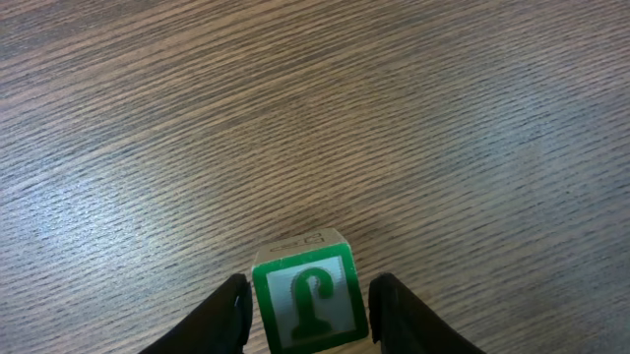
> How far does the green-faced cube sit from the gripper fingertips? Measure in m.
0.009 m.
